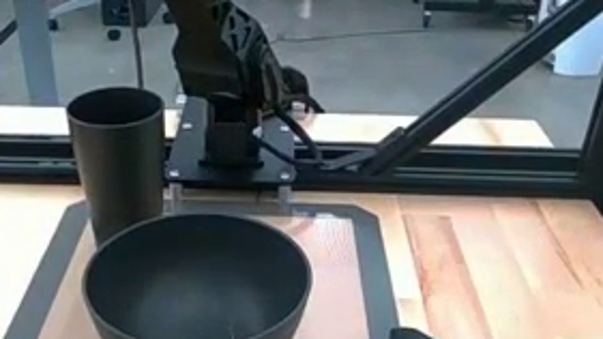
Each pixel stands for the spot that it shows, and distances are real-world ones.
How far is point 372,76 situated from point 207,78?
2.779 m

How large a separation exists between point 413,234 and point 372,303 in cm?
11.0

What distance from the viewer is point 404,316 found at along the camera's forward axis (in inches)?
21.23

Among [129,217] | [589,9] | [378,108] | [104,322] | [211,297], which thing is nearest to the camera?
[104,322]

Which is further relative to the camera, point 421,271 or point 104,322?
point 421,271

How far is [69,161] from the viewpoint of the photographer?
2.303ft

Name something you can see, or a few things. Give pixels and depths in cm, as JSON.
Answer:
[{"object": "black cup", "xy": [116, 157], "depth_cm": 52.5}, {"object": "black bowl", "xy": [200, 288], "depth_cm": 51.1}]

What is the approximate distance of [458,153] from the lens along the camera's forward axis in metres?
0.742

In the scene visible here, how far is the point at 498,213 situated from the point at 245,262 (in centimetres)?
28.8

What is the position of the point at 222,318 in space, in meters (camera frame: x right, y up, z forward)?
(-0.059, -0.109, 0.499)

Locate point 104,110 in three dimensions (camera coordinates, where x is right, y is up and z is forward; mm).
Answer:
(-161, 47, 562)

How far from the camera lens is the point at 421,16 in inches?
165.46

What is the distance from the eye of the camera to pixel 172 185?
679 millimetres

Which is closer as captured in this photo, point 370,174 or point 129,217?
point 129,217

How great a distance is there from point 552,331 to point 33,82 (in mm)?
2171

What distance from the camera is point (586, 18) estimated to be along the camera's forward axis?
63.5cm

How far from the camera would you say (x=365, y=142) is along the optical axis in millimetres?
746

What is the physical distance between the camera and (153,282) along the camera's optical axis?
19.56 inches
